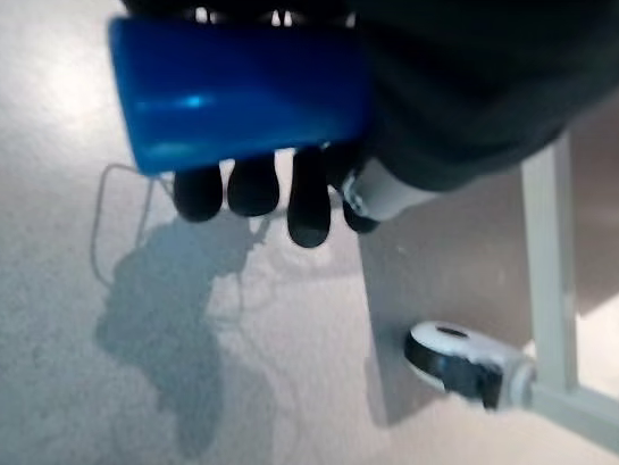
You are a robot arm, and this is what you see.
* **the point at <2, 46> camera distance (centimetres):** 30.5
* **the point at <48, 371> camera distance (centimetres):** 33.2
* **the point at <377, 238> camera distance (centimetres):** 50.9
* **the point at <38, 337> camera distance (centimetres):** 32.7
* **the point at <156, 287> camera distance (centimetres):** 37.5
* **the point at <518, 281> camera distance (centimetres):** 64.7
